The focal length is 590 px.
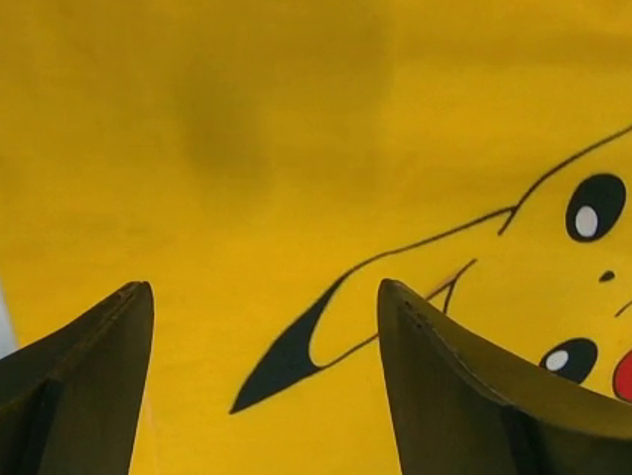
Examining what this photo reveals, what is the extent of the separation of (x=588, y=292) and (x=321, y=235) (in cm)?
12.3

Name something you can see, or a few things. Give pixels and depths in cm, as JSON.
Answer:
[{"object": "mat", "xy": [268, 80], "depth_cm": 17.9}]

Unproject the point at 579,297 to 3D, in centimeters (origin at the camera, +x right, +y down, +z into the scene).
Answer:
(10.9, 2.5, 25.7)

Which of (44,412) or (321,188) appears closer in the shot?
(44,412)

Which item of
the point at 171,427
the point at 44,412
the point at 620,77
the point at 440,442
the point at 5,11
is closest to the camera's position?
the point at 44,412

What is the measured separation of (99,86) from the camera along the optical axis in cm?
16.6

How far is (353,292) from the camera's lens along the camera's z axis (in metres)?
0.23

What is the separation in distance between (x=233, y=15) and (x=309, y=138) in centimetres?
4.5

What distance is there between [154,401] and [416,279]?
0.11 meters

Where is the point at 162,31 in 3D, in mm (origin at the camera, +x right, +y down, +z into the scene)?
(-44, -59, 164)

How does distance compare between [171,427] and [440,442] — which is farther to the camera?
[171,427]

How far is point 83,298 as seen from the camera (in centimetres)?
19.7

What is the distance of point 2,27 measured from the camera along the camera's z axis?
0.15m

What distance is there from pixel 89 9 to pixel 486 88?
127 mm

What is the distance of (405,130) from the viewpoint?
0.20 metres

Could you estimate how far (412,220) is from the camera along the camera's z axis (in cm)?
21.6

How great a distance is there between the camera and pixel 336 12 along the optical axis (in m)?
0.17

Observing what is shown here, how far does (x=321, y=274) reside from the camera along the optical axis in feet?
0.71
